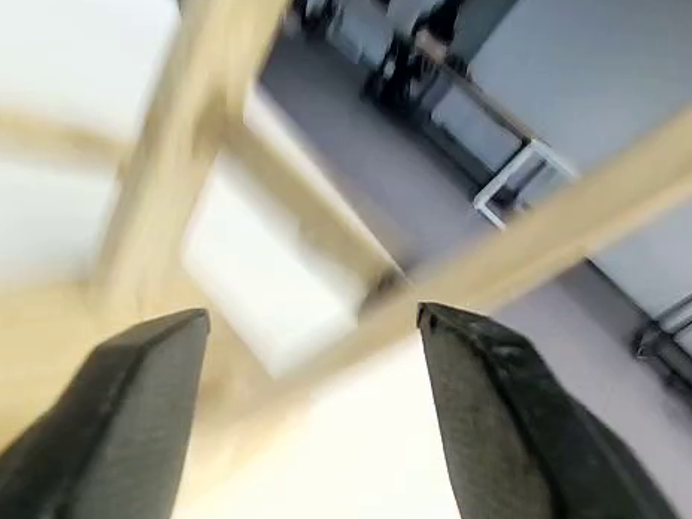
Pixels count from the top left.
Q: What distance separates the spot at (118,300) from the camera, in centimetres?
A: about 23.0 centimetres
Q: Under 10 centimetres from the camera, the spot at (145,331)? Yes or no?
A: yes
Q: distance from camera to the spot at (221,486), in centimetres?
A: about 20.6 centimetres
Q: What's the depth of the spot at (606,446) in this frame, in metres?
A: about 0.058 metres
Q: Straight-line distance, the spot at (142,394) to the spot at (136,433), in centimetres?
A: about 0.6 centimetres
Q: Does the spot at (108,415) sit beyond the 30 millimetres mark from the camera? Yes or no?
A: yes
